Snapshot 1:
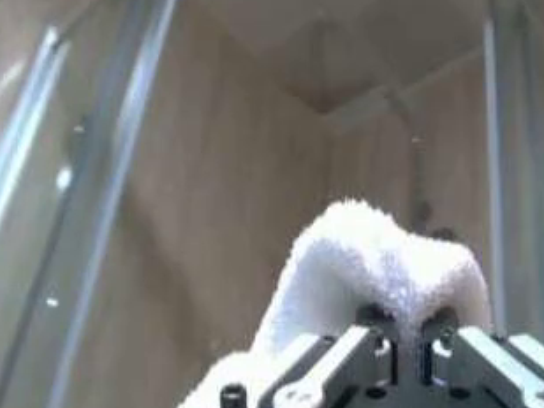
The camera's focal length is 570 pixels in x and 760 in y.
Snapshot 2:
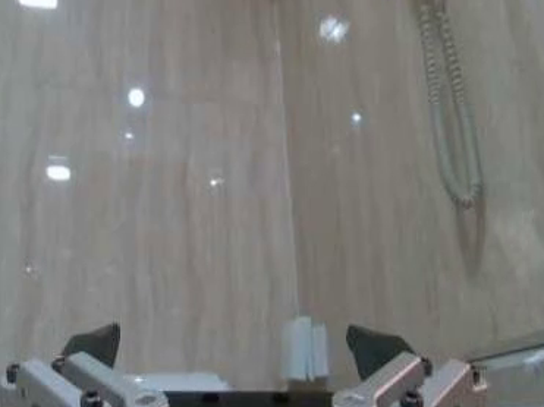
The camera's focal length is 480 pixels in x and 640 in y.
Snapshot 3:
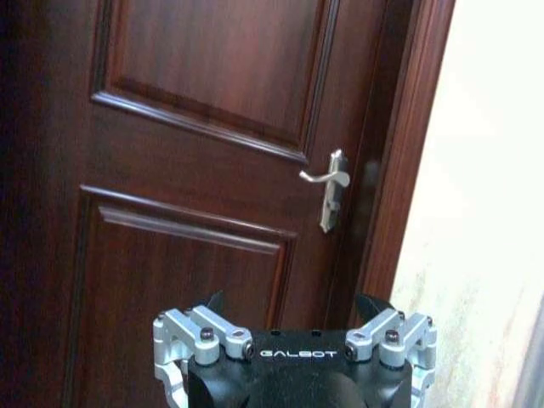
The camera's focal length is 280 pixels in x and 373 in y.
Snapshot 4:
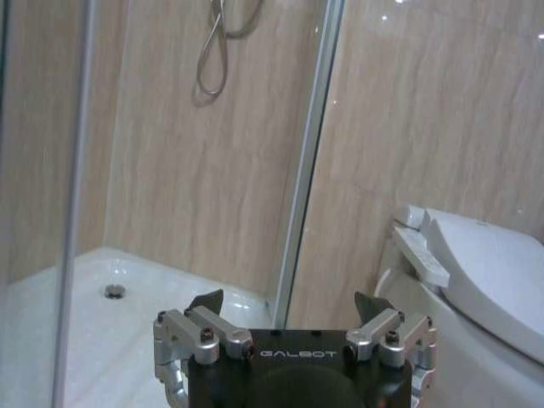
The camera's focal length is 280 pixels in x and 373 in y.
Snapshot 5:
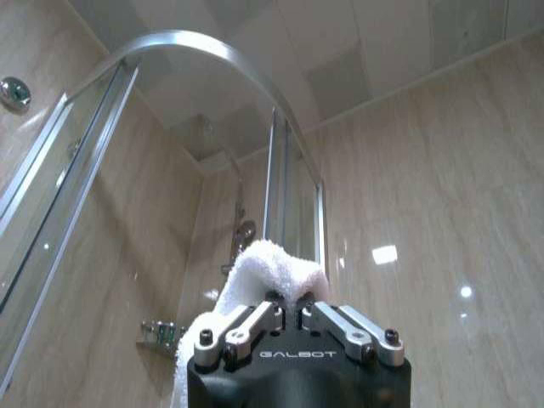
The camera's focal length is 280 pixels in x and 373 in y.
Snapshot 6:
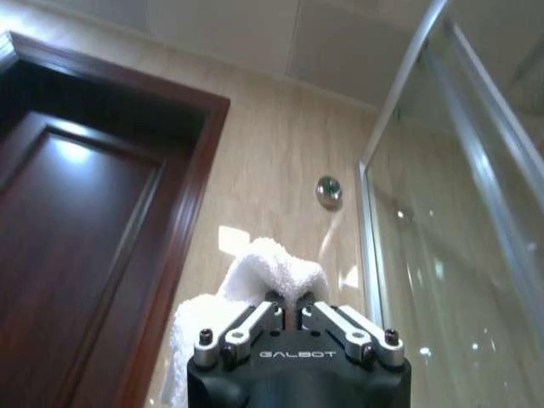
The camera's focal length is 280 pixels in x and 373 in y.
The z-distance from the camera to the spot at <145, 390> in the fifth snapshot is 4.1 feet.
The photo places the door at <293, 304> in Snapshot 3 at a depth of 2.2 feet.
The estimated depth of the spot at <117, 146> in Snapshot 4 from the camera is 3.5 feet.
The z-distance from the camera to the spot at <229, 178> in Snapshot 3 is 1.9 feet.
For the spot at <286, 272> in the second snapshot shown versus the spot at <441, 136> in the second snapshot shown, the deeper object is the spot at <286, 272> in the second snapshot shown.
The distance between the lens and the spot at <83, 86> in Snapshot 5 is 3.6 feet.
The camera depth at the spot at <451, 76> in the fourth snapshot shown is 3.3 feet.
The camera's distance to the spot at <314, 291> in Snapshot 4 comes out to 3.8 feet.
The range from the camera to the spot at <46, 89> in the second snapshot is 3.6 feet.
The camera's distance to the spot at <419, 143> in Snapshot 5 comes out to 4.0 feet.
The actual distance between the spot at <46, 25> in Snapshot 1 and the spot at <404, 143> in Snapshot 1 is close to 3.0 feet.
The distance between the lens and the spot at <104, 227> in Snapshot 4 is 3.7 feet.
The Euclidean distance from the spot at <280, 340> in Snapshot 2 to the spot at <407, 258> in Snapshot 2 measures 1.5 feet.
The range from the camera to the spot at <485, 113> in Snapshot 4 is 3.4 feet.
